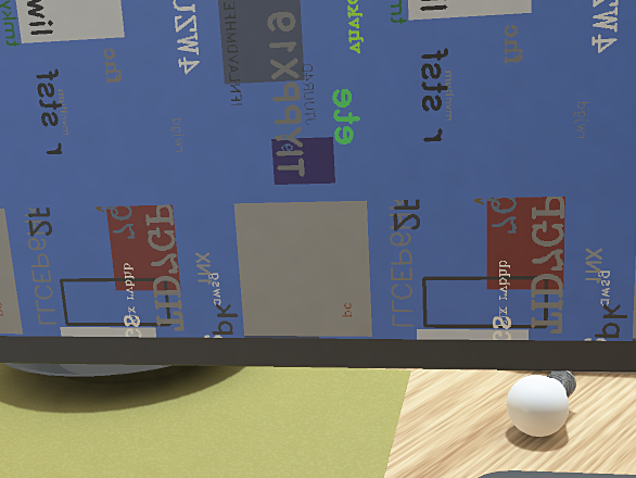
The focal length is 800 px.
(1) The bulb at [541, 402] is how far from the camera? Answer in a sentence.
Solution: I'd say 423 mm.
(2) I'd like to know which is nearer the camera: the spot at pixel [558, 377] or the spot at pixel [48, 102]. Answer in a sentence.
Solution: The spot at pixel [48, 102] is closer to the camera.
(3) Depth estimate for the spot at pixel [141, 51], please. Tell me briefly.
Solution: Looks like 277 mm.
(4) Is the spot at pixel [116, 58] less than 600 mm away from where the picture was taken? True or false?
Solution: true
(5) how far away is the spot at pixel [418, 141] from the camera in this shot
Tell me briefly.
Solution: 269 mm from the camera.
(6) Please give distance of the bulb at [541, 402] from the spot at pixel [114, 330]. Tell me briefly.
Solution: Just about 233 mm.
